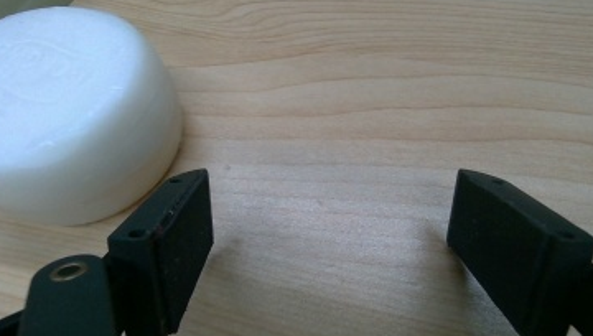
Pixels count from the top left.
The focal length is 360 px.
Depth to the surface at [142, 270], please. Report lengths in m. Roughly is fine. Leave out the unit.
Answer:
0.06
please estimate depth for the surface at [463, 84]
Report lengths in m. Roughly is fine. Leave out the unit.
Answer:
0.14
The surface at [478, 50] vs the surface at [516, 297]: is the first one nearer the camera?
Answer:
no
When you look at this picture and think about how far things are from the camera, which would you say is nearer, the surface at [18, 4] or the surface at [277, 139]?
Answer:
surface at [277, 139]
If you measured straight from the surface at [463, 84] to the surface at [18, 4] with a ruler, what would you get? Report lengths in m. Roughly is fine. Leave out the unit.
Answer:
0.18
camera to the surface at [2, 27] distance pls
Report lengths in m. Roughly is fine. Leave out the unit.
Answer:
0.11
